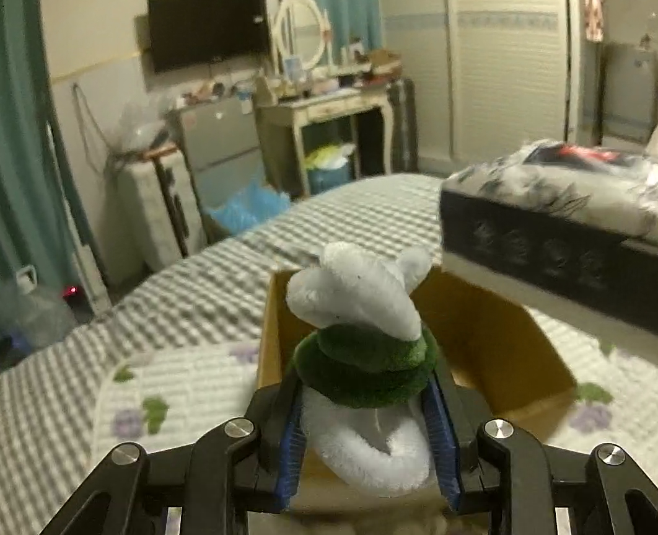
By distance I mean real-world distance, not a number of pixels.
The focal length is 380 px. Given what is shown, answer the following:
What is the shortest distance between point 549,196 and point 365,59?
248.5 centimetres

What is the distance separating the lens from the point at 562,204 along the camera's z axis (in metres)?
0.10

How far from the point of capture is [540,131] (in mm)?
1931

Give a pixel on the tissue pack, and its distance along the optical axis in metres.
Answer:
(587,209), 0.094 metres

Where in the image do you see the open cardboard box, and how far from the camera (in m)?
(500, 346), 0.320 m

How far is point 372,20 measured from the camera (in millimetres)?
2348

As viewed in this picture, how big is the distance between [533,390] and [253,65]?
223.1 cm

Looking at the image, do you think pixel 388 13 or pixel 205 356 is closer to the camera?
pixel 205 356

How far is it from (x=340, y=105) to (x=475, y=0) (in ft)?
3.65

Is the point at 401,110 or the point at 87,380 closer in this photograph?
the point at 87,380

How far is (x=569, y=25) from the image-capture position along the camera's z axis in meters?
1.48

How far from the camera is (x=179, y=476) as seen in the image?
0.224ft

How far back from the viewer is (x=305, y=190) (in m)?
2.10

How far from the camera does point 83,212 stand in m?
1.66

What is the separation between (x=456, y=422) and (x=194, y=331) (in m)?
0.40

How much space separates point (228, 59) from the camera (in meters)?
1.88

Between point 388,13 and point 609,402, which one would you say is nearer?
point 609,402

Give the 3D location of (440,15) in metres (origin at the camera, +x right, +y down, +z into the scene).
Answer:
(0.695, -1.661, 2.036)

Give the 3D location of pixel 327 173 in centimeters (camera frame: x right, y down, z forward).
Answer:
(-1.3, -52.4, 210.8)
